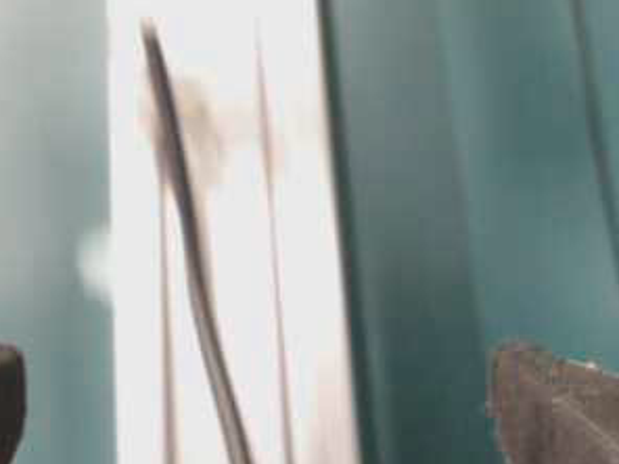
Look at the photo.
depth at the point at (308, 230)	37.6 cm
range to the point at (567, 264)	40.5 cm
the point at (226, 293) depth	36.3 cm
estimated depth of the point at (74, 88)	41.7 cm
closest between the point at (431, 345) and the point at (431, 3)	The point at (431, 345)
